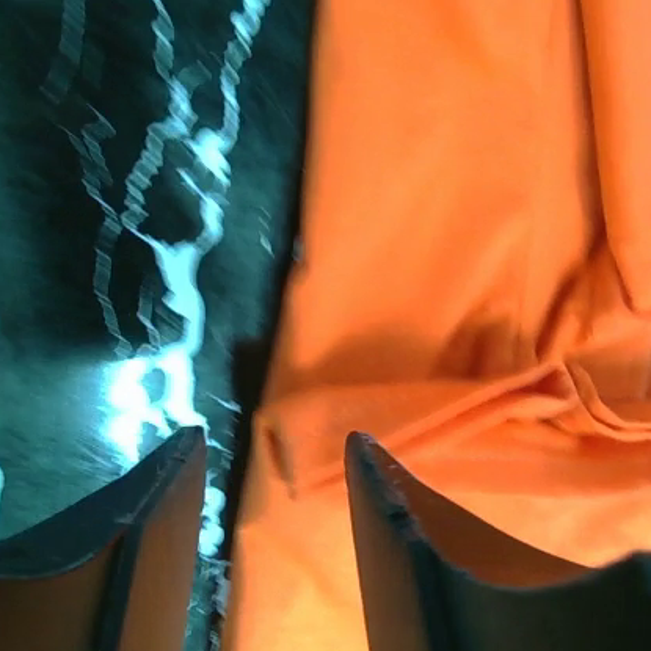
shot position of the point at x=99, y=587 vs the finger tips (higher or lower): lower
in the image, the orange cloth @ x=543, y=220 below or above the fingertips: above
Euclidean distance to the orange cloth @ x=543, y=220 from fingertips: 11.3 cm
